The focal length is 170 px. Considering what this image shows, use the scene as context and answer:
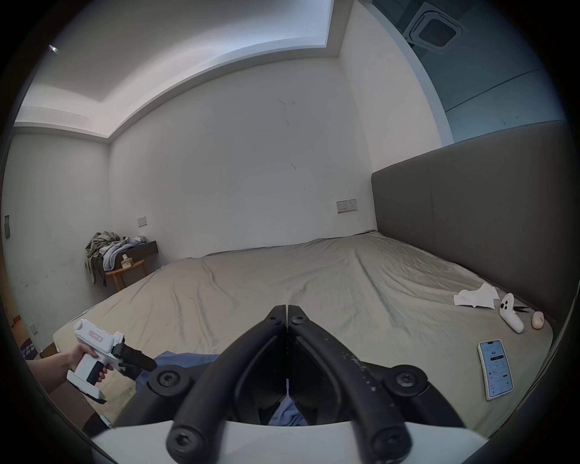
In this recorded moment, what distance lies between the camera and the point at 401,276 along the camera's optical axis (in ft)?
1.915

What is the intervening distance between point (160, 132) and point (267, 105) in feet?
4.075

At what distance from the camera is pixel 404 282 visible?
53.7 centimetres

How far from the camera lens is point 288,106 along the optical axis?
50.20 inches

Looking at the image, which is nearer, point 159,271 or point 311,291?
point 311,291

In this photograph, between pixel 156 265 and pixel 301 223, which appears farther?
pixel 156 265

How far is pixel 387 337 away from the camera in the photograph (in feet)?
1.067

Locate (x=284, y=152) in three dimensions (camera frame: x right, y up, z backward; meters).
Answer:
(-0.052, 0.676, -1.353)

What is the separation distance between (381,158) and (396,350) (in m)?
1.283

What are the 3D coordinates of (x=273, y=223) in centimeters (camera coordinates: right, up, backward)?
(-14.3, 7.5, -145.8)

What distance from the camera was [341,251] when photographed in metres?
1.044

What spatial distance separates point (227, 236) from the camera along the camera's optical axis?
59.04 inches

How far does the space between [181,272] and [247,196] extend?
2.719 ft

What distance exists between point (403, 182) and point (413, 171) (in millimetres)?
132

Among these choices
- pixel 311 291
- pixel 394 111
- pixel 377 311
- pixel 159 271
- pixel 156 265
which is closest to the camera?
pixel 377 311

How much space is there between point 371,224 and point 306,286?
3.348ft

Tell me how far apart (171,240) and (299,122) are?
171.8 cm

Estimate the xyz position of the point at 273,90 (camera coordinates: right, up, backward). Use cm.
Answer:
(-16.0, 133.3, -124.9)

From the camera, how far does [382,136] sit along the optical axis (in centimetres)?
101.6

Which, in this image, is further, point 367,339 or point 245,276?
point 245,276

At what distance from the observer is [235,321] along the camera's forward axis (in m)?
0.502

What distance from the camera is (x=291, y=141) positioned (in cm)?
133.2

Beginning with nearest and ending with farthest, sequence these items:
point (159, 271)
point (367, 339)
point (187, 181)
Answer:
point (367, 339) < point (159, 271) < point (187, 181)
